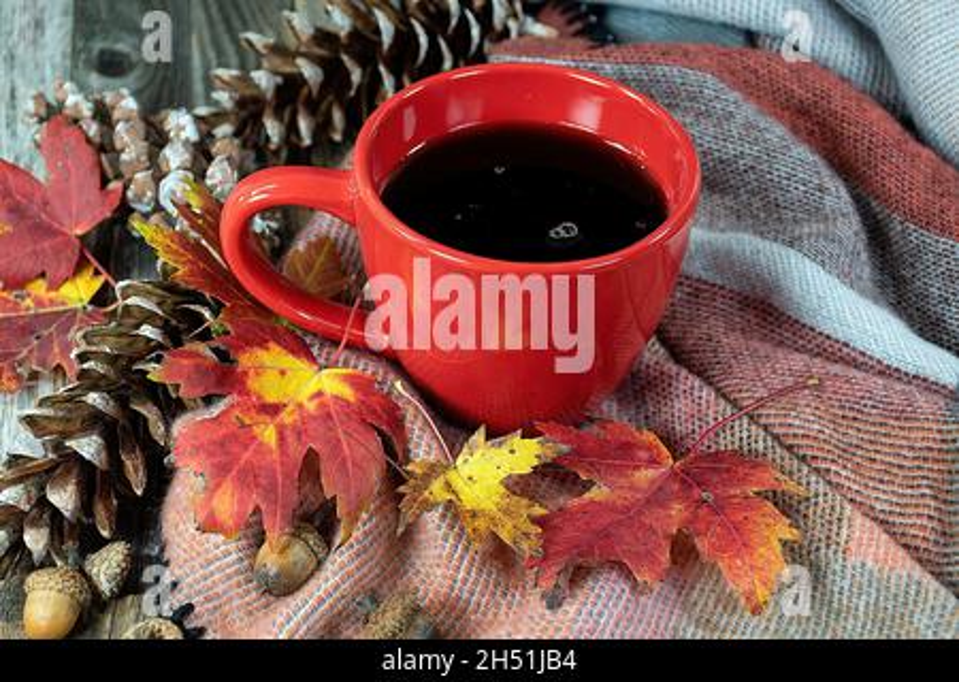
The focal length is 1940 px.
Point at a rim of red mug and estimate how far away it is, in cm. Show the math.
Pixel: (529, 267)
Opposite edges: (354, 165), (700, 186)
Span in pixels = √((700 − 354)² + (186 − 165)²) = 347 px
Real span ≈ 9.5 cm
Distance from the camera = focal length × real span ÷ span in pixels = 1940 × 9.5 ÷ 347 = 53.1 cm
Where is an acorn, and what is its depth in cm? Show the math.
Pixel: (397, 619)
Opposite edges: (361, 608), (433, 625)
Span in pixels = √((433 − 361)² + (625 − 608)²) = 74 px
Real span ≈ 2.1 cm
Distance from the camera = focal length × real span ÷ span in pixels = 1940 × 2.1 ÷ 74 = 55.1 cm
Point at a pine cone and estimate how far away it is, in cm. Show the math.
Pixel: (148, 145)
Opposite edges: (33, 101), (237, 180)
Span in pixels = √((237 − 33)² + (180 − 101)²) = 219 px
Real span ≈ 7.2 cm
Distance from the camera = focal length × real span ÷ span in pixels = 1940 × 7.2 ÷ 219 = 63.8 cm
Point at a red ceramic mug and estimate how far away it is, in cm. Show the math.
Pixel: (405, 252)
Opposite edges: (222, 239), (687, 239)
Span in pixels = 687 − 222 = 465 px
Real span ≈ 13.4 cm
Distance from the camera = focal length × real span ÷ span in pixels = 1940 × 13.4 ÷ 465 = 55.9 cm
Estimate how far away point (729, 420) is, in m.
0.571
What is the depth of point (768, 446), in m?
0.567
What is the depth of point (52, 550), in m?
0.544
